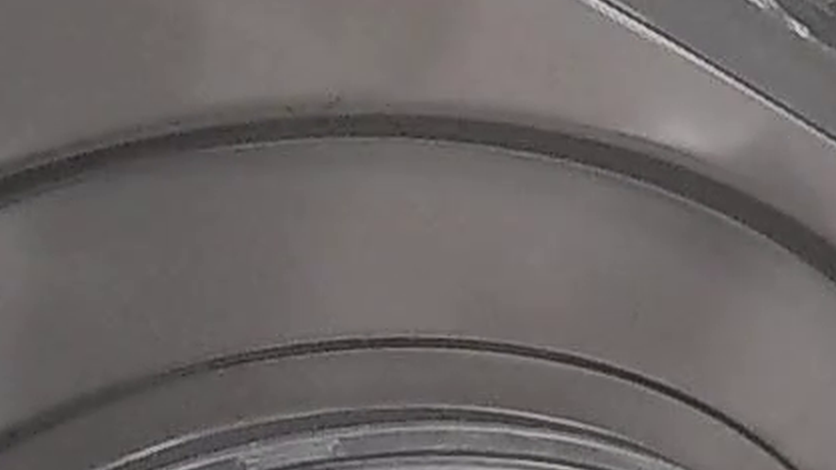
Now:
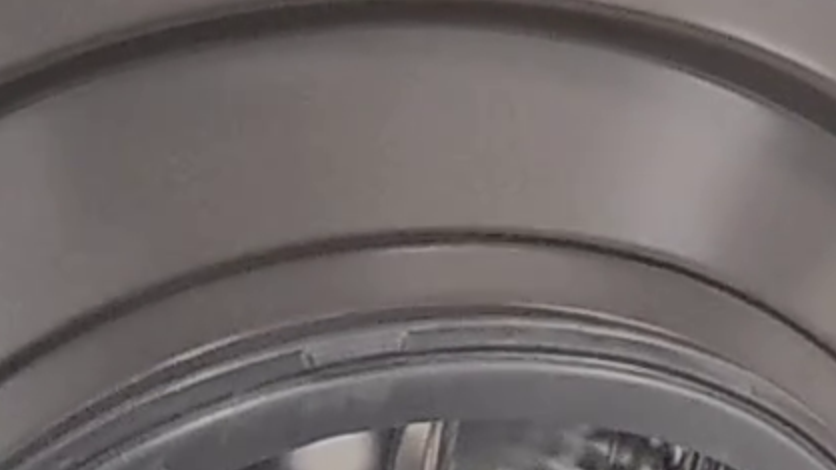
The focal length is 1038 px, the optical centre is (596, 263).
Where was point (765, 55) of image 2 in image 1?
[690, 160]
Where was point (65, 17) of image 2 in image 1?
[0, 135]
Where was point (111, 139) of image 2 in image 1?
[47, 251]
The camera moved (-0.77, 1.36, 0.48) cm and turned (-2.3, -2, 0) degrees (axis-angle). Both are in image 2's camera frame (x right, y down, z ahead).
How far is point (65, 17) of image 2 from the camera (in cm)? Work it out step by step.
In image 1: (0, 135)
Lens distortion: too large to triangulate
Depth by eye ≈ 16.9 cm
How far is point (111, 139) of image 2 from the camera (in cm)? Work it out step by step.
In image 1: (47, 251)
Lens distortion: too large to triangulate
Depth by eye ≈ 18.2 cm
